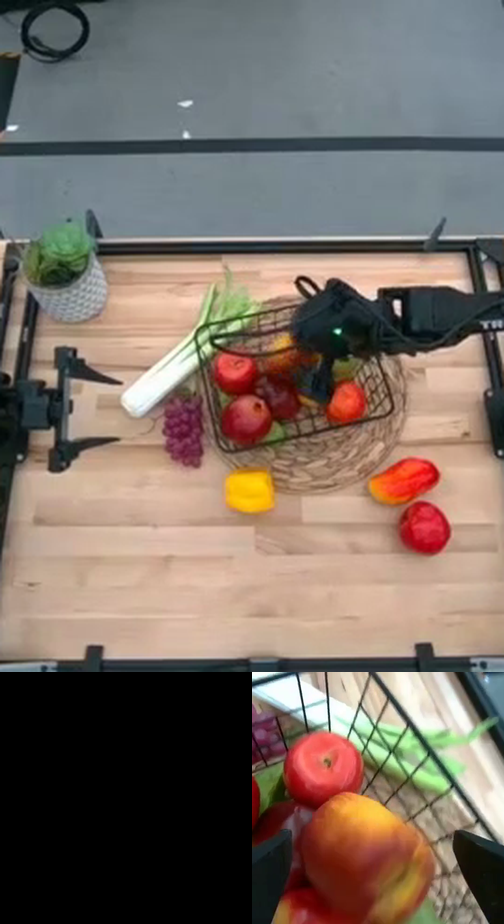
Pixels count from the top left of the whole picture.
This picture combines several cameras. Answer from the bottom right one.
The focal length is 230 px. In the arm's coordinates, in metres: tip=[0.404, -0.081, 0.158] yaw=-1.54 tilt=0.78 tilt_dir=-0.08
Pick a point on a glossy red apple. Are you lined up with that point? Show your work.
Glossy red apple: pixel (323, 766)
Where the gripper would land if lowered vertically: (373, 842)
Offset right in the image ~ -0.032 m
Offset up in the image ~ 0.086 m
Image right, in the arm's axes = (cos(yaw), sin(yaw)) = (cos(-1.54), sin(-1.54)) = (0.031, -1.000)
Image up, in the arm's axes = (-sin(yaw), cos(yaw)) = (1.000, 0.031)
Move = offset right * image right + offset up * image up = -0.032 * (0.031, -1.000) + 0.086 * (1.000, 0.031) = (0.085, 0.035) m
New position = tip + move = (0.404, -0.081) + (0.085, 0.035) = (0.489, -0.046) m
Distance to move = sqrt(0.085**2 + 0.035**2) = 0.092 m
Lined up (within 0.02 m)? 0.092 >= 0.02, so no
